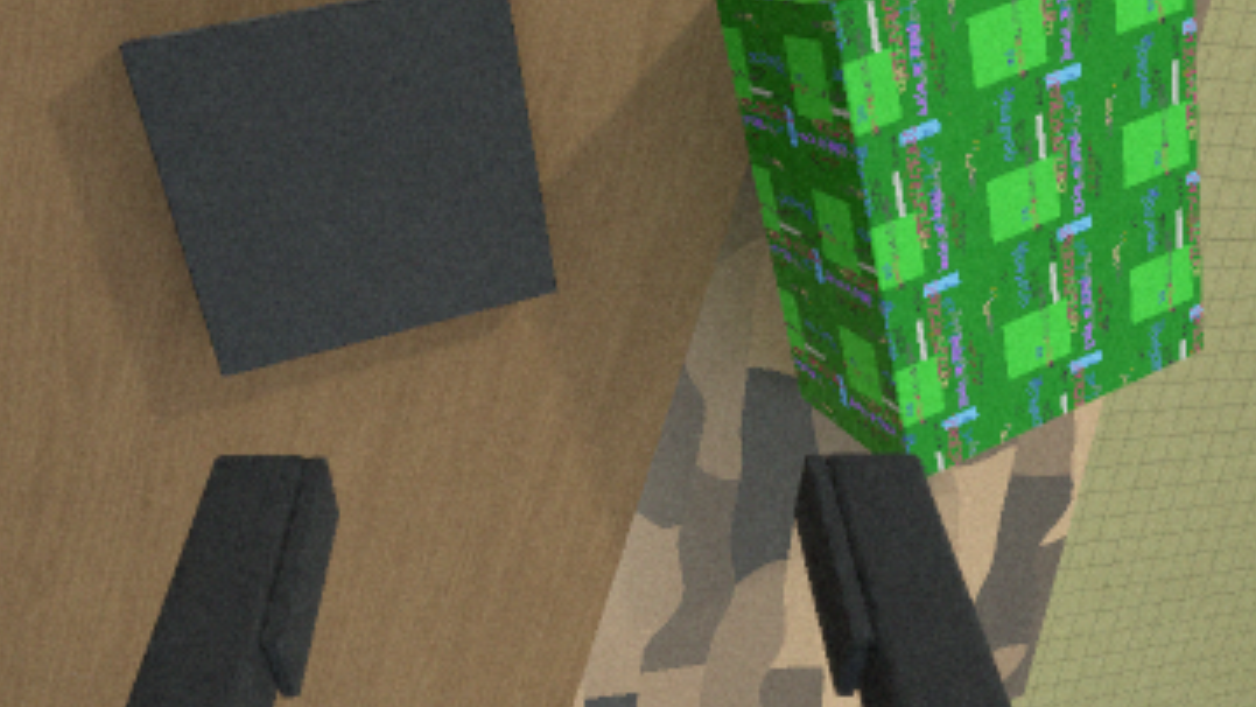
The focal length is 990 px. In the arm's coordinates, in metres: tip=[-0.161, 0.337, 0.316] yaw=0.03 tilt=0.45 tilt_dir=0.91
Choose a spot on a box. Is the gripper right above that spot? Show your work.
Box: pixel (348, 166)
Spot straight below the gripper: (373, 171)
Gap right in the image ~ -0.008 m
Gap up in the image ~ 0.002 m
Image right, in the arm's axes = (cos(yaw), sin(yaw)) = (cos(0.03), sin(0.03)) = (1.000, 0.030)
Image up, in the arm's axes = (-sin(yaw), cos(yaw)) = (-0.030, 1.000)
Move = gap right * image right + gap up * image up = -0.008 * (1.000, 0.030) + 0.002 * (-0.030, 1.000) = (-0.008, 0.002) m
Target = tip + move = (-0.161, 0.337) + (-0.008, 0.002) = (-0.169, 0.339) m
Length of the move = sqrt((-0.008)**2 + 0.002**2) = 0.008 m
Lined up (within 0.02 m)? 0.008 < 0.02, so yes
